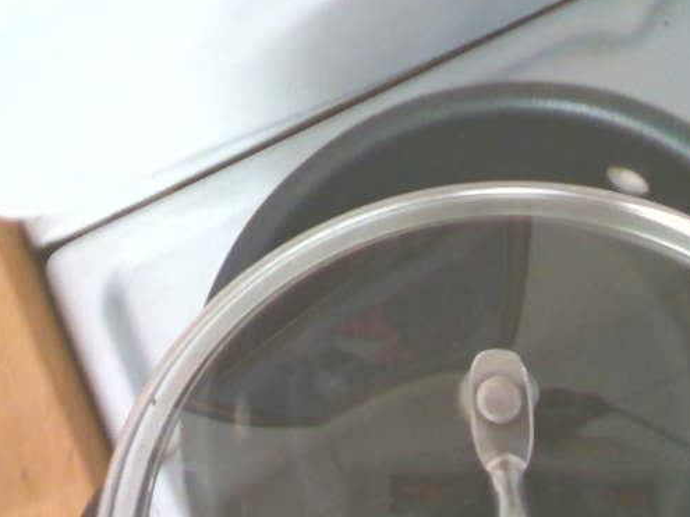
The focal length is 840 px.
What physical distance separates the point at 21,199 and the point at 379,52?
139mm

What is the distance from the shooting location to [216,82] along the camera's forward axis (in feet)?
0.924

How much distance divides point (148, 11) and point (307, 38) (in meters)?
0.061

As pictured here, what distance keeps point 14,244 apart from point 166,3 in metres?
0.136

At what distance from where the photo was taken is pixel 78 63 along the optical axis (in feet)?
0.803

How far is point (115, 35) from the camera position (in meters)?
0.241

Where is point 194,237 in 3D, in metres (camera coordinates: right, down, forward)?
(-0.059, -0.008, 0.332)

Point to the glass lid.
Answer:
[331,321]

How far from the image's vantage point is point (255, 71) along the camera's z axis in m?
0.285

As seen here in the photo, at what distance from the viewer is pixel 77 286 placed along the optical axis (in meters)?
0.333

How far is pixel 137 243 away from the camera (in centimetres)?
33.3

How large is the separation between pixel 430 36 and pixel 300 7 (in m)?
0.068

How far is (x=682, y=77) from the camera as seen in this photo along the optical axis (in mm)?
328

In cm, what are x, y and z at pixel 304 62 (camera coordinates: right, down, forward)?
(-1.4, -6.9, 29.3)

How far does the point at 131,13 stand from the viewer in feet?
0.774
